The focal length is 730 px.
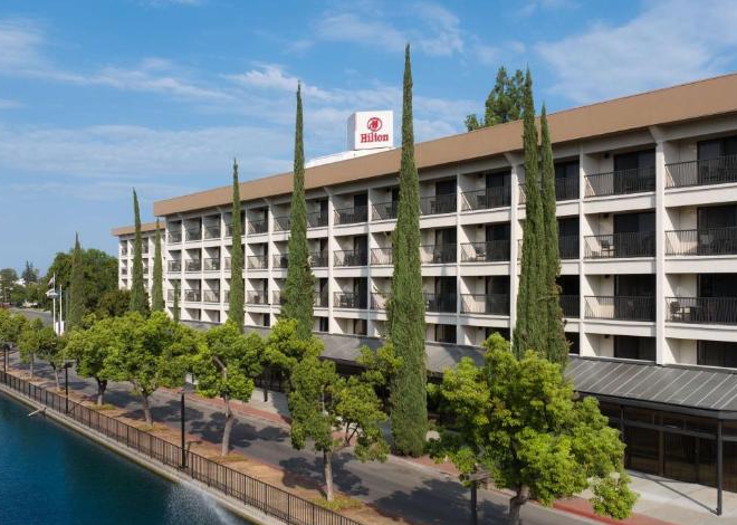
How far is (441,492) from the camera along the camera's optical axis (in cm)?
2804

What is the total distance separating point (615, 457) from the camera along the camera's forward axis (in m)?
17.2

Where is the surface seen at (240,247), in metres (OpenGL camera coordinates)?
(-8.93, 1.04, -50.61)

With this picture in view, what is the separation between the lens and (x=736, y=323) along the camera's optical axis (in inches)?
1097

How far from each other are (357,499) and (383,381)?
14.5ft

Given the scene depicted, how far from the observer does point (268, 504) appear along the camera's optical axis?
82.9 feet

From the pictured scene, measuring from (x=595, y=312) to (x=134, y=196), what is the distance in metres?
51.3

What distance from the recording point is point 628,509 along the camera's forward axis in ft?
54.0

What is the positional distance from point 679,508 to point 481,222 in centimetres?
1757

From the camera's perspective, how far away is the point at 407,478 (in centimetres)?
3029

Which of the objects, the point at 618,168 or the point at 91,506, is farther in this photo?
the point at 618,168

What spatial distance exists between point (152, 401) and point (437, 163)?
25655mm

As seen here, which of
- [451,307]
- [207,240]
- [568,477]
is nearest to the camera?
[568,477]

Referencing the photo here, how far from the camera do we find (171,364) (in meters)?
36.1

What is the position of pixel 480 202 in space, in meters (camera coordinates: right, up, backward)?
(6.01, 3.19, -38.97)

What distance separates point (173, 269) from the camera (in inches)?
2739

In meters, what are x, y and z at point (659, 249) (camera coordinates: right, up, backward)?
(12.09, 0.53, -30.18)

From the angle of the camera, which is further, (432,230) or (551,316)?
(432,230)

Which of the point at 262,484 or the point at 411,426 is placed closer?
the point at 262,484

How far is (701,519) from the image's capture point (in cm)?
2410

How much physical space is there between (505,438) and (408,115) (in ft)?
68.4

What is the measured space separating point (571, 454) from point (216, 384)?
61.7ft

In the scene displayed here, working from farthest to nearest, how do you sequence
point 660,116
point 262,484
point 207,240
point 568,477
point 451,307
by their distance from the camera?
point 207,240, point 451,307, point 660,116, point 262,484, point 568,477
